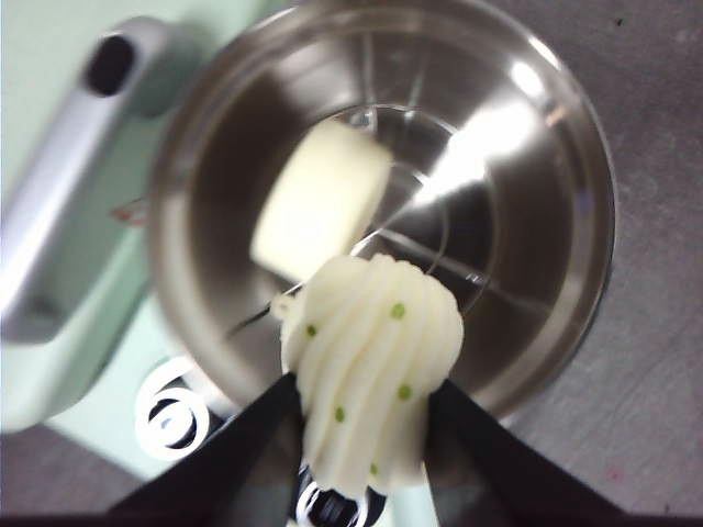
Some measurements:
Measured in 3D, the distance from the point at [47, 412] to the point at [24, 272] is 0.086 m.
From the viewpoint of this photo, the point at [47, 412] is 0.235 m away.
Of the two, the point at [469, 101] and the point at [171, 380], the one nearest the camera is the point at [469, 101].
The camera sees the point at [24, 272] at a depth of 0.186 m.
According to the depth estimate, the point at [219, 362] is 0.171 m from the camera.
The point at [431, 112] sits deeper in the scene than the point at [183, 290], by 0.031 m.
